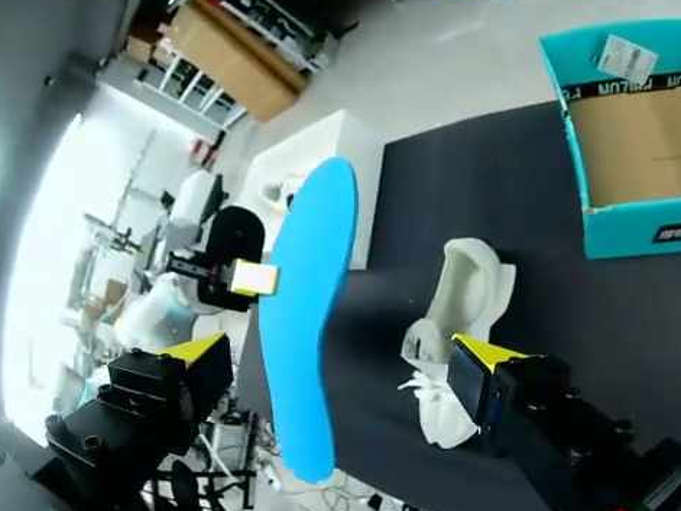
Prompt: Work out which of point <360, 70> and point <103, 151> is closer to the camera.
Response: Point <360, 70>

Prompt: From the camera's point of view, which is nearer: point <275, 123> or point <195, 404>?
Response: Point <195, 404>

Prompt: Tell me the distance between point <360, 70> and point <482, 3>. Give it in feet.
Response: About 4.2 ft

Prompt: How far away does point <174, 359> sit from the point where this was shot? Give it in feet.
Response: About 0.3 ft

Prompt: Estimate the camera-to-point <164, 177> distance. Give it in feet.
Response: About 13.1 ft

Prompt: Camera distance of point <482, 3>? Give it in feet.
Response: About 5.2 ft

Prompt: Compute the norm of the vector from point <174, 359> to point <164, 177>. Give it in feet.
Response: About 16.0 ft

